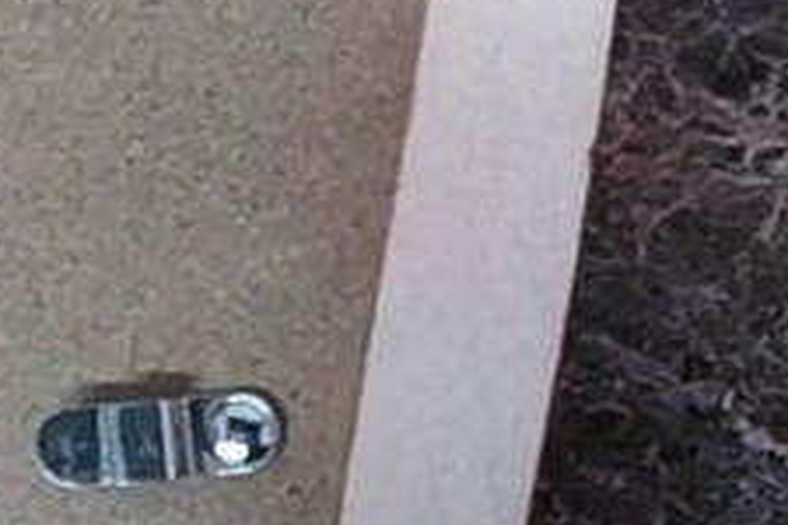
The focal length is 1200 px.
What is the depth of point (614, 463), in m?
0.117
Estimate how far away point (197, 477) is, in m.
0.114
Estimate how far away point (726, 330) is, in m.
0.114
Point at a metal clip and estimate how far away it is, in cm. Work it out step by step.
Location: (211, 435)
Edge pixels: (36, 447), (280, 431)
Apparent span = √((280 - 36)² + (447 - 431)²) = 245 px
True span ≈ 2.4 cm
Distance = focal length × true span / apparent span = 1200 × 2.4 / 245 = 11.8 cm
